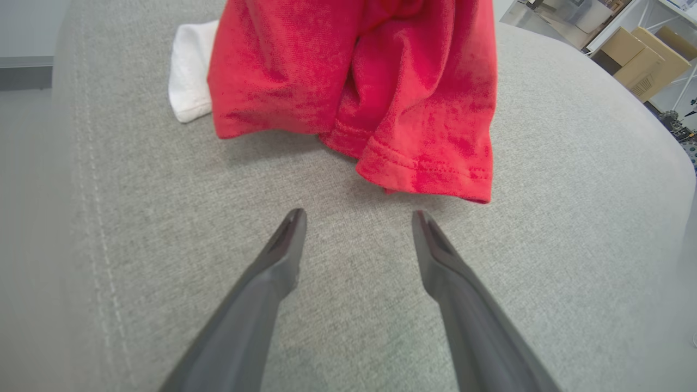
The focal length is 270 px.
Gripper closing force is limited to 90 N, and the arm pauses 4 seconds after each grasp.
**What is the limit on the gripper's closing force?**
The closing force is limited to 90 N.

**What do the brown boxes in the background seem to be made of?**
Cardboard

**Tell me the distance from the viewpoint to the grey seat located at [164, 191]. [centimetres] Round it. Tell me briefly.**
13 cm, roughly.

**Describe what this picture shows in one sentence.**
Two dark gripper fingers point toward a crumpled red cloth item, with a bit of white beside it, on a grey fabric surface.

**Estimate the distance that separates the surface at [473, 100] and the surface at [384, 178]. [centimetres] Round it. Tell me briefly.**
About 6 cm apart.

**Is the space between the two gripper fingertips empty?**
Yes, it is empty.

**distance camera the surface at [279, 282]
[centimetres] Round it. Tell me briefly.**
Roughly 8 cm.

